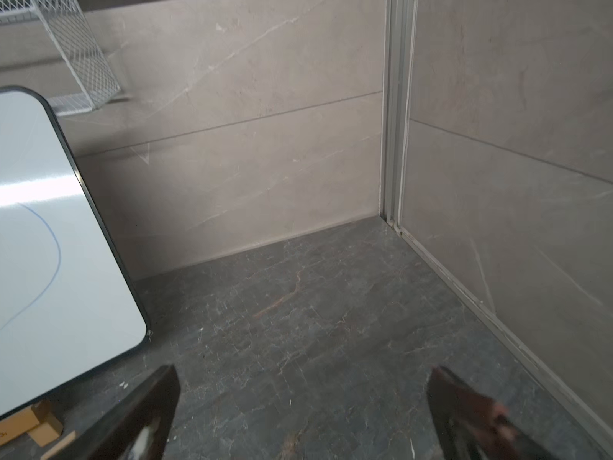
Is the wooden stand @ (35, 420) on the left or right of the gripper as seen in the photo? Left.
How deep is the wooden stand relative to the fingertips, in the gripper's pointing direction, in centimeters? 8.7 cm.
